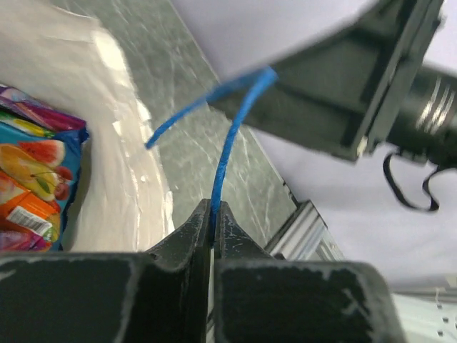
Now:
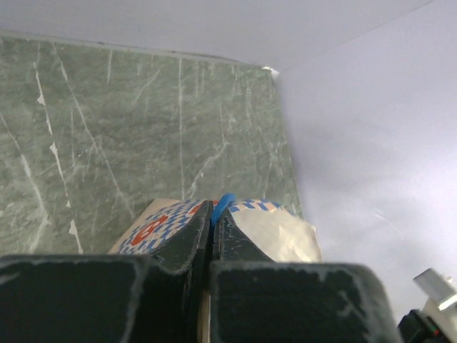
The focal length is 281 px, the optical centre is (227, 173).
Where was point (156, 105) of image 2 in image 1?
out of view
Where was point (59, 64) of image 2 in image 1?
out of view
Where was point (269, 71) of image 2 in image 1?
out of view
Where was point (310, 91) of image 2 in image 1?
out of view
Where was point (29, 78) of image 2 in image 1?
out of view
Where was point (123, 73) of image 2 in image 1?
out of view
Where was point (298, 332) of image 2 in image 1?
on the gripper
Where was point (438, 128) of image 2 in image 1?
out of view
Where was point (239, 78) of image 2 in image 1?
out of view
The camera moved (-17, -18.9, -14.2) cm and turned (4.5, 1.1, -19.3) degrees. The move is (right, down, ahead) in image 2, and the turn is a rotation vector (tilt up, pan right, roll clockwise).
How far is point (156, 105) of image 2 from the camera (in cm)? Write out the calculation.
Match in image 1: out of view, so can't triangulate
Depth: about 53.5 cm
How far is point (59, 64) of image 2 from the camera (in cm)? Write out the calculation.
Match in image 1: out of view, so can't triangulate
Depth: about 42.5 cm
